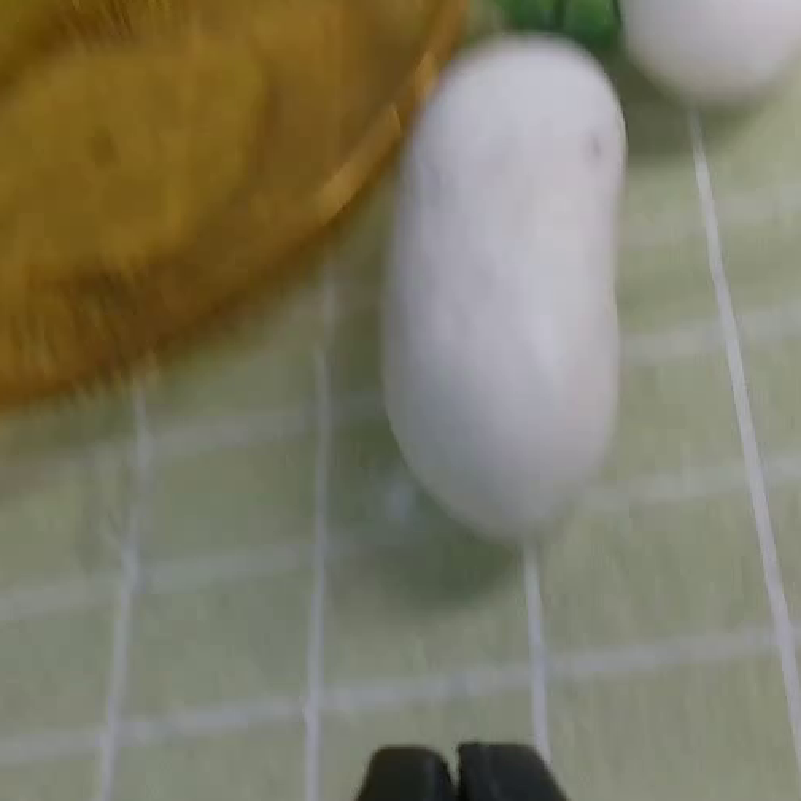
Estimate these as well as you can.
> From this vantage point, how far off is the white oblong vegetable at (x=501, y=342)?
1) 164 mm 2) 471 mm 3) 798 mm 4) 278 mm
4
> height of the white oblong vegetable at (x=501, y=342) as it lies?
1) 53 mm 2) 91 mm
1
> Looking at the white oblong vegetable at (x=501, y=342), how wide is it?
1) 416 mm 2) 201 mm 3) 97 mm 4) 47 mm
4
